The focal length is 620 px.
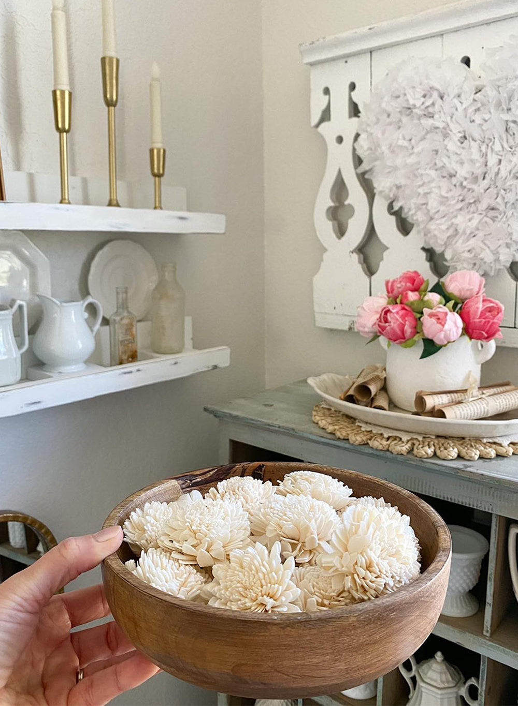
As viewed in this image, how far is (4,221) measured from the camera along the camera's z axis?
99 cm

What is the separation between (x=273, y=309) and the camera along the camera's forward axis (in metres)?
1.78

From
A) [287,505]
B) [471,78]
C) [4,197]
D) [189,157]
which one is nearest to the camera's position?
[287,505]

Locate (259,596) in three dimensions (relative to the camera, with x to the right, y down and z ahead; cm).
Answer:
(0, 18, 47)

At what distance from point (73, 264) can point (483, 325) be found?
82 cm

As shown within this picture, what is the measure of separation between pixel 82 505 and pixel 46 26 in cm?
98

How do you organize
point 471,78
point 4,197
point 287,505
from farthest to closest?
point 471,78 > point 4,197 > point 287,505

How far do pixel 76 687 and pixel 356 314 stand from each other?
1.04 metres

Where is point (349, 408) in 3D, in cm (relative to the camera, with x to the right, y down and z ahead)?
(17, 10, 117)

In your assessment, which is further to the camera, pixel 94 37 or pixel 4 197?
pixel 94 37

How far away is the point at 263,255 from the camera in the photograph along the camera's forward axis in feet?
5.82

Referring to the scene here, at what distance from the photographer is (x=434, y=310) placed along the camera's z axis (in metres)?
1.08

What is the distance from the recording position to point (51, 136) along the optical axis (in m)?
1.23

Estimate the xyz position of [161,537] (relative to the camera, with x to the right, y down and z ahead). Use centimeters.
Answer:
(-9, 16, 55)

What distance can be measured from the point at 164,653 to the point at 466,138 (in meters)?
1.13

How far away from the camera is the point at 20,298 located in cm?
118

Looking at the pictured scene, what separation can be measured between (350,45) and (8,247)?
895 millimetres

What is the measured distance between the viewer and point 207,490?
671 mm

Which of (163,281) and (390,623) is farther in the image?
(163,281)

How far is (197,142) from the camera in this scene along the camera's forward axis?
155 cm

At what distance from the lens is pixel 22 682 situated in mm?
743

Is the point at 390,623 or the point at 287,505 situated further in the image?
the point at 287,505

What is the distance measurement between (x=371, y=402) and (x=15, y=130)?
84cm
